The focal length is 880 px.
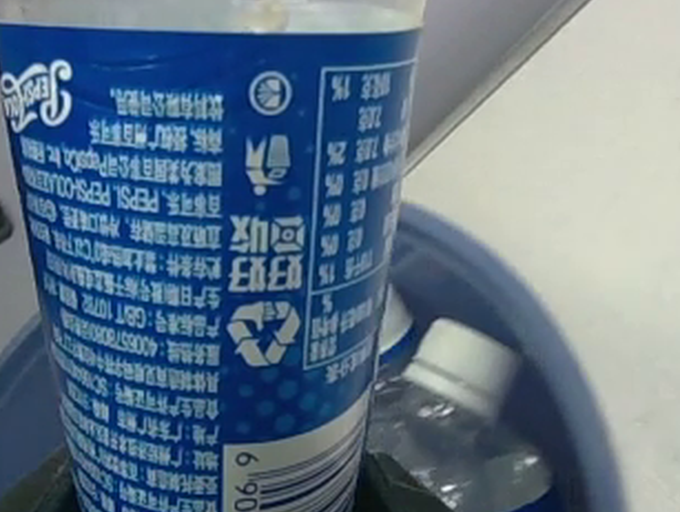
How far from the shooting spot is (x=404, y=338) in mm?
292

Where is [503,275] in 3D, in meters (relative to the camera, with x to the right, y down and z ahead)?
(0.041, 0.006, 0.229)

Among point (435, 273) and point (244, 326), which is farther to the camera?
point (435, 273)

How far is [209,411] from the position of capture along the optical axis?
94 millimetres

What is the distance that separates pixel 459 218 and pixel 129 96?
52.4 centimetres

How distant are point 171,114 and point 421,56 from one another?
0.603 meters

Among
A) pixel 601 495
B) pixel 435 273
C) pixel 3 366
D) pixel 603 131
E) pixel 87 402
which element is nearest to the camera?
pixel 87 402

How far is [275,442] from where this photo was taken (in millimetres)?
98

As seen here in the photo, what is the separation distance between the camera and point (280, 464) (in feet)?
0.328

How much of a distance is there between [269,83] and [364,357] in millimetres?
38

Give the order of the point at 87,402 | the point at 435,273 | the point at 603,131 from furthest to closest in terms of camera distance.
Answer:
the point at 603,131 > the point at 435,273 > the point at 87,402

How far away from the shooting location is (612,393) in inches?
19.11

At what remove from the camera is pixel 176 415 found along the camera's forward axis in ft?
0.309

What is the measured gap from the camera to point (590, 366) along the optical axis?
499 mm

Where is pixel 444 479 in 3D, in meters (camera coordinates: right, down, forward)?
(0.033, 0.070, 0.273)

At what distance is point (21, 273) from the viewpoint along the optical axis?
57.6 centimetres

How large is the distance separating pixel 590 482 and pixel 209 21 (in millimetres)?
150

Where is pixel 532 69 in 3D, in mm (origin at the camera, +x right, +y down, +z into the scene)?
(130, -125, 631)

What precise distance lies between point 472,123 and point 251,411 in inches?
21.98

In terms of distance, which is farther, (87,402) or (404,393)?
(404,393)

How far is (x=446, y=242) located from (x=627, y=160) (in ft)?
1.149

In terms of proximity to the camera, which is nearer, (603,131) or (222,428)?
(222,428)

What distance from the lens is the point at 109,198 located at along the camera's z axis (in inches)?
3.33
